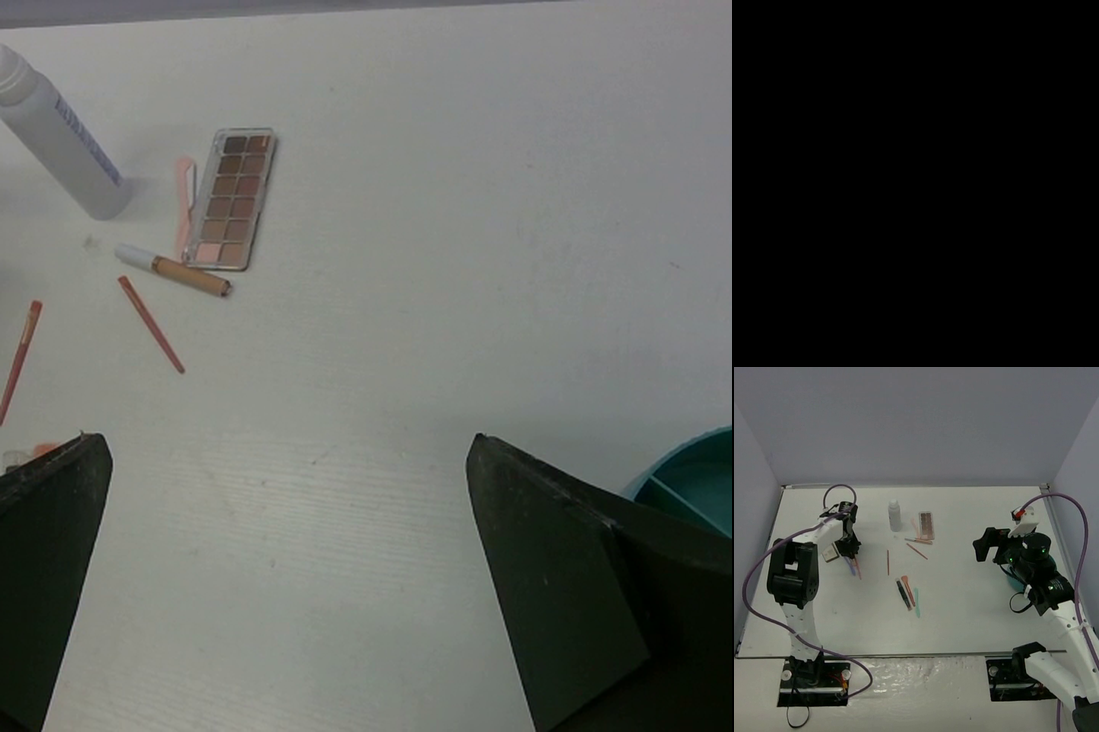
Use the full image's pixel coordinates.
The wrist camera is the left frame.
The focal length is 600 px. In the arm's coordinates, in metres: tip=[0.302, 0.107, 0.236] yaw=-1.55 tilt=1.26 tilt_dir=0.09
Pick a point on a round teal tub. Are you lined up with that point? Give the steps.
Round teal tub: pixel (725, 446)
Spot straight below the gripper: (380, 546)
Offset right in the image: about 0.167 m
Offset up in the image: about 0.032 m
Image right, in the arm's axes = (cos(yaw), sin(yaw)) = (cos(-1.55), sin(-1.55)) = (0.021, -1.000)
Image up, in the arm's axes = (-sin(yaw), cos(yaw)) = (1.000, 0.021)
Move = offset right * image right + offset up * image up = 0.167 * (0.021, -1.000) + 0.032 * (1.000, 0.021) = (0.036, -0.166) m
New position = tip + move = (0.302, 0.107) + (0.036, -0.166) = (0.338, -0.059) m
Distance to move = sqrt(0.036^2 + (-0.166)^2) = 0.170 m
Lined up (within 0.02 m)? 0.170 >= 0.02, so no
